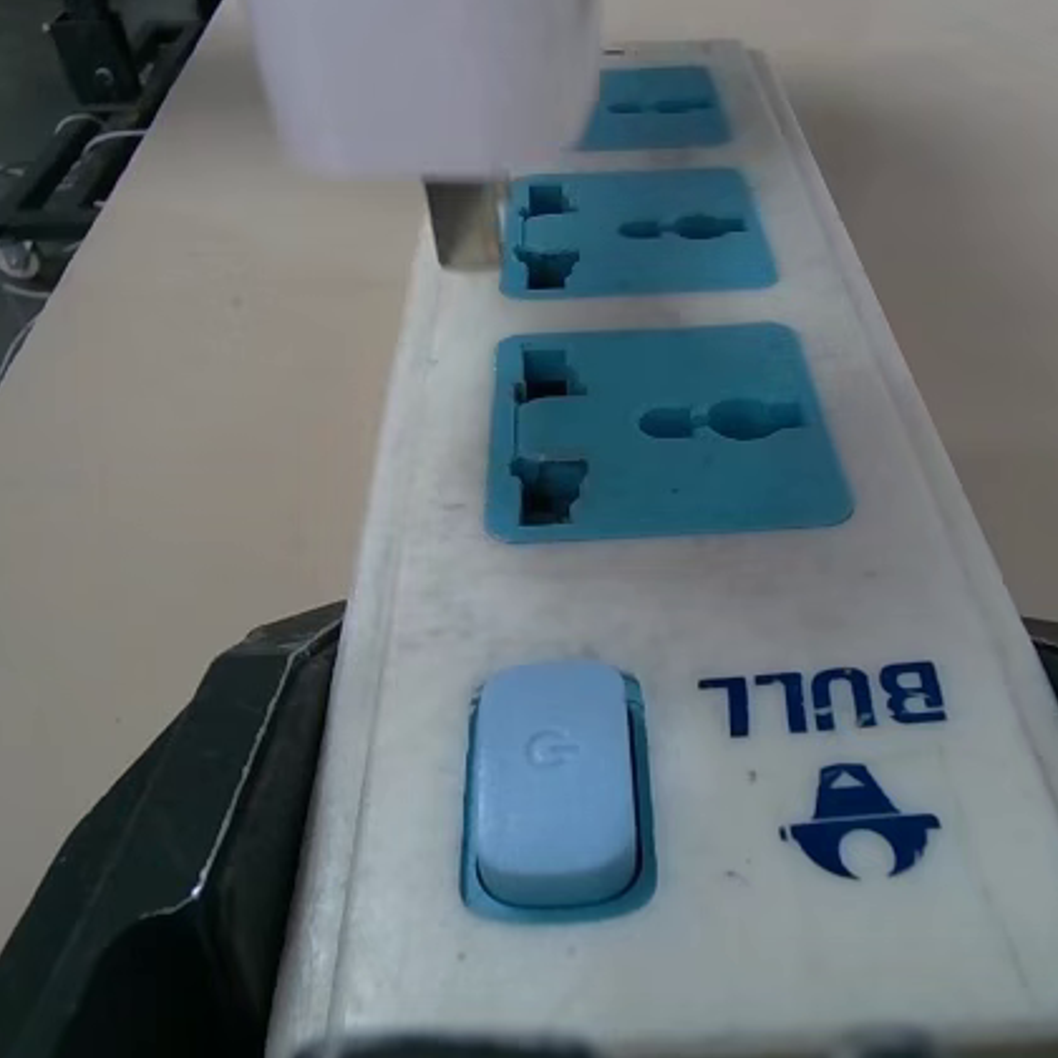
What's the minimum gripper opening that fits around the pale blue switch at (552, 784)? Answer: 1.0 centimeters
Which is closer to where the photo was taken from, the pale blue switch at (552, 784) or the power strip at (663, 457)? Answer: The pale blue switch
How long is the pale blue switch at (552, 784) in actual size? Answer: 1.6 centimeters
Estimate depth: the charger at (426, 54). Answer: 6.0 centimeters
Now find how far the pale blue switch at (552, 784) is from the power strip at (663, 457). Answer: 3.5 centimeters
